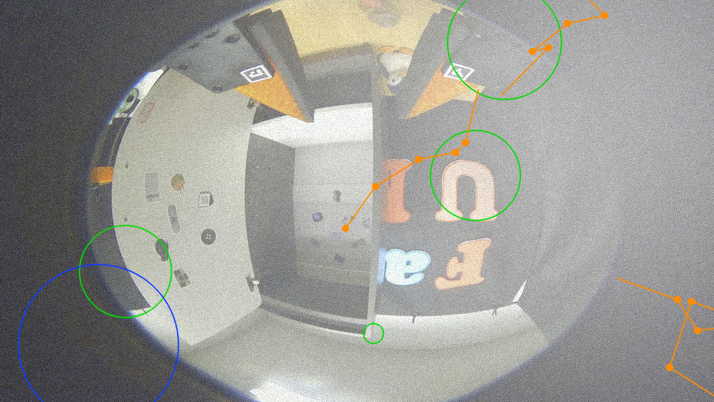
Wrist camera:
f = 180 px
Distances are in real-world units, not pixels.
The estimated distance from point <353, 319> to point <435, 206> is 59.1 centimetres.
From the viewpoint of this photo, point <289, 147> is 61.6 centimetres away.
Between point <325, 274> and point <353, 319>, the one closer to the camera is point <353, 319>.
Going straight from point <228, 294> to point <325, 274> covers 43.5 centimetres.
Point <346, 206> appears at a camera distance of 64.7 centimetres.
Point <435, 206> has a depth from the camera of 72.3 centimetres.
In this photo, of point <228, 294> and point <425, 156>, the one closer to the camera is point <228, 294>.
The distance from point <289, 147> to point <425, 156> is 56.6 centimetres.
